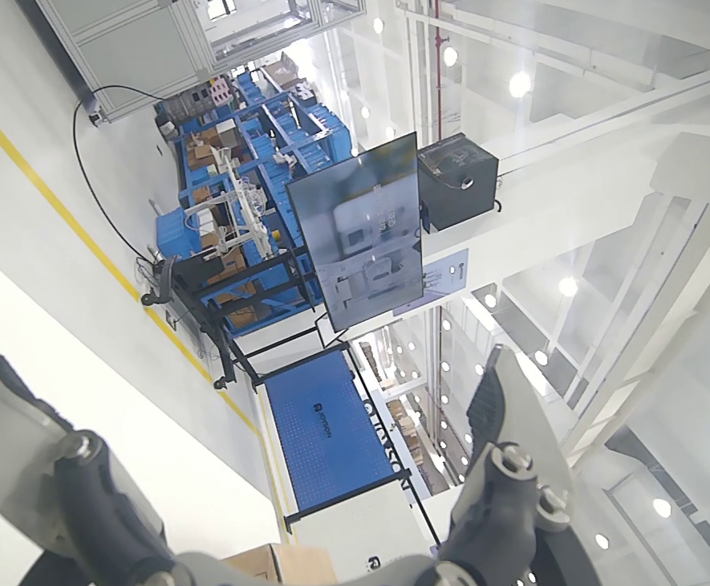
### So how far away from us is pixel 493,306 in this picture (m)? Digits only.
5.7

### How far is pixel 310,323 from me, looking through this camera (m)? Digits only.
3.8

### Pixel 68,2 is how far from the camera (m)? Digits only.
2.2

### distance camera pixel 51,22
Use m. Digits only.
2.2

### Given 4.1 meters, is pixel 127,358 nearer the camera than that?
yes

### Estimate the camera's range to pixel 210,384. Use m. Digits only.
2.7

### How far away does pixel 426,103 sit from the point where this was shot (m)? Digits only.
4.9

